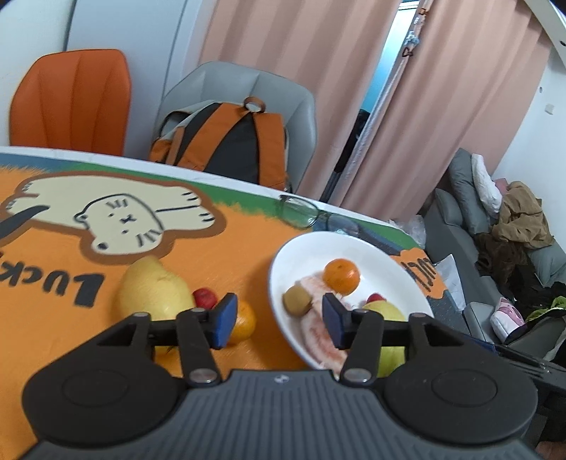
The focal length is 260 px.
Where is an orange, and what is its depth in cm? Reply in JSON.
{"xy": [340, 275], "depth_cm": 27.6}
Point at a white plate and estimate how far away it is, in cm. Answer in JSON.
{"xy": [303, 256], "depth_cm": 29.6}
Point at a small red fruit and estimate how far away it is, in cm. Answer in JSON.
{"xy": [205, 299], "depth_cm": 21.9}
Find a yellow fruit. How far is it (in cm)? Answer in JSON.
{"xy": [148, 288], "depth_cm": 16.7}
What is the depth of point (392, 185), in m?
1.707
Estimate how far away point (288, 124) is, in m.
0.694
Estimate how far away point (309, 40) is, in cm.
109.0
